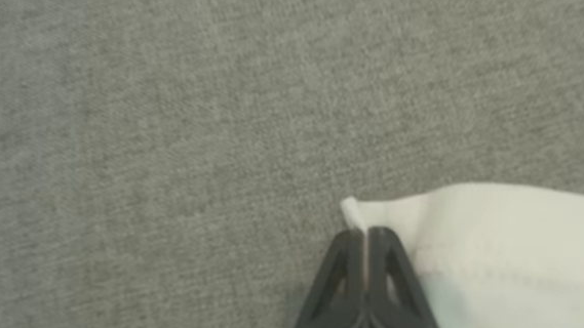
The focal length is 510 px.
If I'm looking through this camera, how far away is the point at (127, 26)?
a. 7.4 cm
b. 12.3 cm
b

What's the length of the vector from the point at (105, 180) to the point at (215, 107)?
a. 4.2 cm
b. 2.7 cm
b

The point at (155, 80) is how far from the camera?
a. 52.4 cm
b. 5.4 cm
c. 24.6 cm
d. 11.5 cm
d

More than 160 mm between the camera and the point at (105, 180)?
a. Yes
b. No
b

